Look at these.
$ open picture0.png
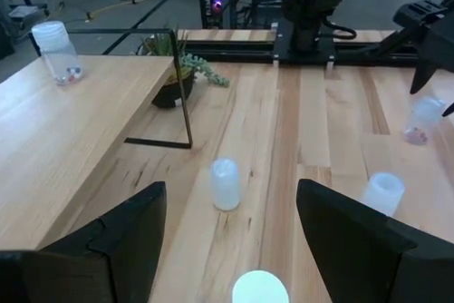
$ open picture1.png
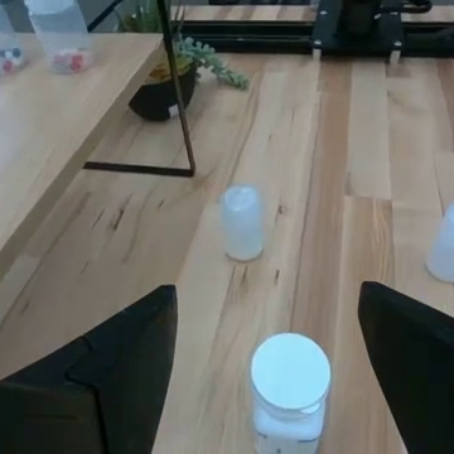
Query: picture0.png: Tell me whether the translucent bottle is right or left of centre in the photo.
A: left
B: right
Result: A
